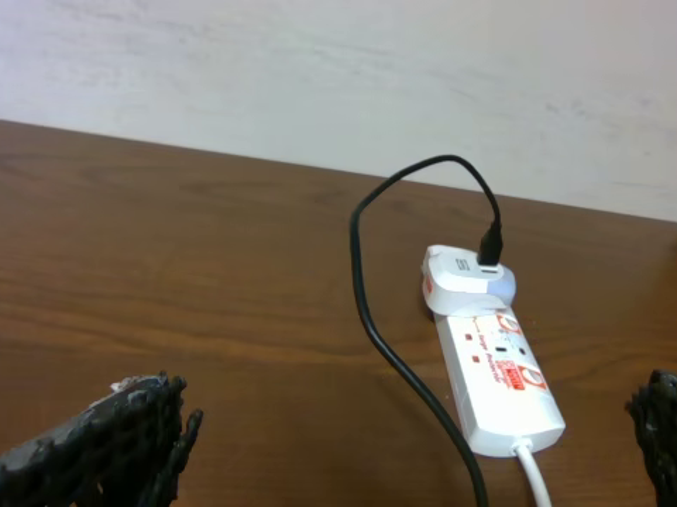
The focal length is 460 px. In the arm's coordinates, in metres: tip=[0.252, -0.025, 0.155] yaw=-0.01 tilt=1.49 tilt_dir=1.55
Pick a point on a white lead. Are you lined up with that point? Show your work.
White lead: pixel (532, 476)
Going straight down, the gripper lands: below the picture
Gap right in the picture ≈ 0.096 m
Gap up in the picture ≈ 0.090 m
Picture right, in the arm's axes = (cos(yaw), sin(yaw)) = (cos(-0.01), sin(-0.01)) = (1.000, -0.010)
Picture up, in the arm's axes = (-sin(yaw), cos(yaw)) = (0.010, 1.000)
Move = gap right * picture right + gap up * picture up = 0.096 * (1.000, -0.010) + 0.090 * (0.010, 1.000) = (0.097, 0.089) m
Target = tip + move = (0.252, -0.025) + (0.097, 0.089) = (0.349, 0.064) m
Length of the move = sqrt(0.097^2 + 0.089^2) = 0.132 m
Lined up (within 0.02 m)? 0.132 >= 0.02, so no
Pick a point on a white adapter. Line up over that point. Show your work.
White adapter: pixel (463, 276)
Going straight down, the gripper lands: below the picture
Gap right in the picture ≈ 0.065 m
Gap up in the picture ≈ 0.232 m
Picture right, in the arm's axes = (cos(yaw), sin(yaw)) = (cos(-0.01), sin(-0.01)) = (1.000, -0.010)
Picture up, in the arm's axes = (-sin(yaw), cos(yaw)) = (0.010, 1.000)
Move = gap right * picture right + gap up * picture up = 0.065 * (1.000, -0.010) + 0.232 * (0.010, 1.000) = (0.067, 0.231) m
Target = tip + move = (0.252, -0.025) + (0.067, 0.231) = (0.319, 0.206) m
Length of the move = sqrt(0.067^2 + 0.231^2) = 0.241 m
Lined up before the move (within 0.02 m)? 0.241 >= 0.02, so no
